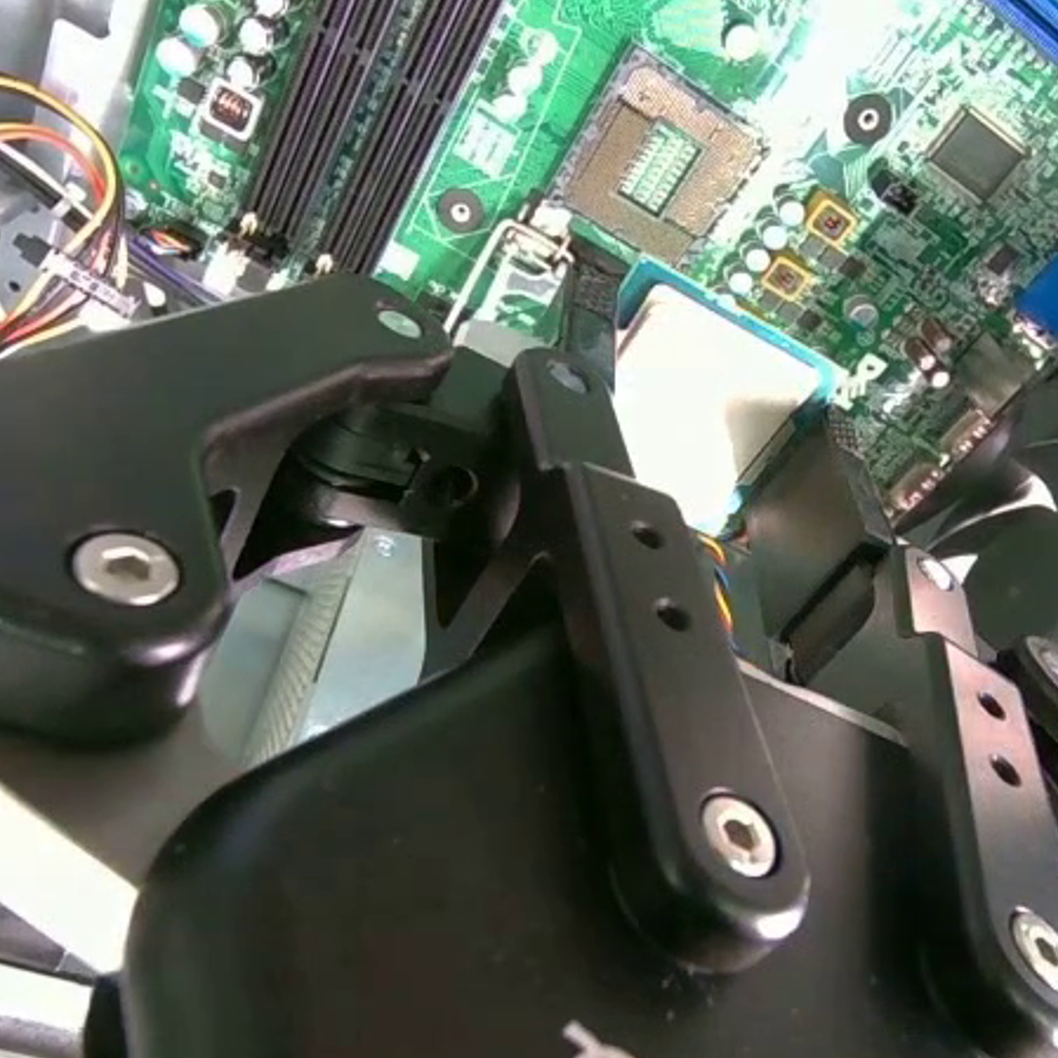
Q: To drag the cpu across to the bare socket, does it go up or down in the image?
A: up
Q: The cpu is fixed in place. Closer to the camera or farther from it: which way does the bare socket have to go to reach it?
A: closer
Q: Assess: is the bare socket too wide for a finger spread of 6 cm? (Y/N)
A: N
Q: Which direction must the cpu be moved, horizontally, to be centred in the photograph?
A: left
